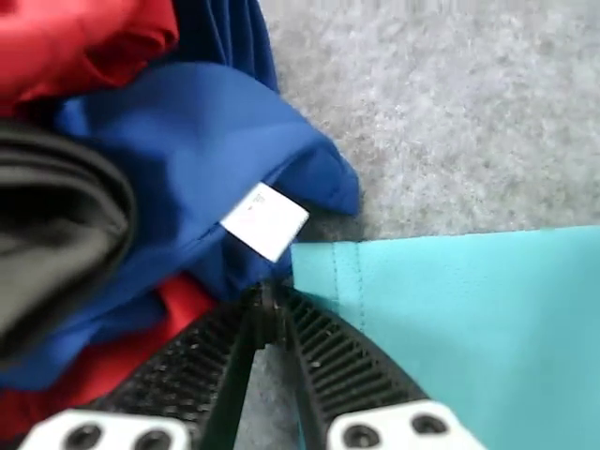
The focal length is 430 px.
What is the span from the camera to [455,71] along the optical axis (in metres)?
0.15

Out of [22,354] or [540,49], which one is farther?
[540,49]

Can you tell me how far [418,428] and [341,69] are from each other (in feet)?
0.42

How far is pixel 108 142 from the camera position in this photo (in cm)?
10.7

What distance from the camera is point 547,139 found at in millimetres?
142

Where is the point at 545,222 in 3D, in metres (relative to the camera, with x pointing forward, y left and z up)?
(0.132, -0.078, -0.001)

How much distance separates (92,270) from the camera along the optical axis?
86 millimetres

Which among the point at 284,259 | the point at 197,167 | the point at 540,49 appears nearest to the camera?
the point at 197,167

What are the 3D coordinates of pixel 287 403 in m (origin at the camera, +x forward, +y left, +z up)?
(0.123, 0.001, -0.053)

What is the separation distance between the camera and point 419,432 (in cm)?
7.5

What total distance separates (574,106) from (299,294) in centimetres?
11.3

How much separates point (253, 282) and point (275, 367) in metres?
0.03

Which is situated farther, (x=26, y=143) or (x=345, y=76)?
(x=345, y=76)

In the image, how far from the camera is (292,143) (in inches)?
4.15

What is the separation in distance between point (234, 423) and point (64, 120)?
0.290 ft

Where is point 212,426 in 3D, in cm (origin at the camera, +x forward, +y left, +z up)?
(7.9, 1.4, -3.8)

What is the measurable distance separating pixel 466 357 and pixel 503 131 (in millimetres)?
76

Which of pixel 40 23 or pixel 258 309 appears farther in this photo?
pixel 258 309

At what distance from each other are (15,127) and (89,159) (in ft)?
0.05

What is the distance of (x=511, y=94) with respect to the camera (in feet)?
0.49

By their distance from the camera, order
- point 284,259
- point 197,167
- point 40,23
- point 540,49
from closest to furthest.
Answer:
point 40,23
point 197,167
point 284,259
point 540,49

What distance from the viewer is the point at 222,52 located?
0.448ft

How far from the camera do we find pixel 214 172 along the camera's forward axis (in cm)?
10.3
